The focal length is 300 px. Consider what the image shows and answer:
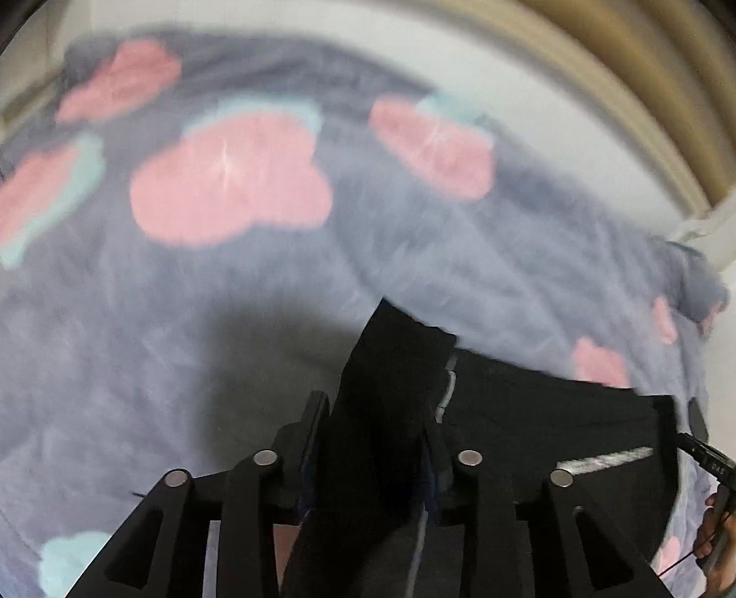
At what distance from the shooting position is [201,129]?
13.12 inches

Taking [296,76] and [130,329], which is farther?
[296,76]

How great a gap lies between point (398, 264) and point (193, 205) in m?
0.230

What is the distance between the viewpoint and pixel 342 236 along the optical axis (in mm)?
315

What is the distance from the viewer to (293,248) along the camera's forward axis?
290mm

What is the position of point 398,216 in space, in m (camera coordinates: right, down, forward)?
(0.035, -0.098, 0.352)

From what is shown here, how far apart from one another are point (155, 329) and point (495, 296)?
0.356m

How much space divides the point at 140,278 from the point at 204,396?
132mm

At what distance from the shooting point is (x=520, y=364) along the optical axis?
0.303 m

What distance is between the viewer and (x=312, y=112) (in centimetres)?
40.3

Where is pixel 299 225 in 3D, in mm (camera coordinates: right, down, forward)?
(-70, -76, 304)

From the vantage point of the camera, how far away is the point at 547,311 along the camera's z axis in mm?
362

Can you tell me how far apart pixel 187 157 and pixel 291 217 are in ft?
0.564

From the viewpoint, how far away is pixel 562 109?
0.451 metres

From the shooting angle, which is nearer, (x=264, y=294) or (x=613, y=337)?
(x=264, y=294)

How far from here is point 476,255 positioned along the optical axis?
0.367m

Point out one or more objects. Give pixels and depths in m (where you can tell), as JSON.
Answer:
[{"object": "grey bedspread", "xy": [130, 327], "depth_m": 0.210}, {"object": "white printed strip", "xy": [605, 459]}, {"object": "black garment", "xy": [550, 417]}]

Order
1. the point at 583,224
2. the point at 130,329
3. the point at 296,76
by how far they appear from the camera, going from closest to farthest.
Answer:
the point at 130,329 → the point at 296,76 → the point at 583,224
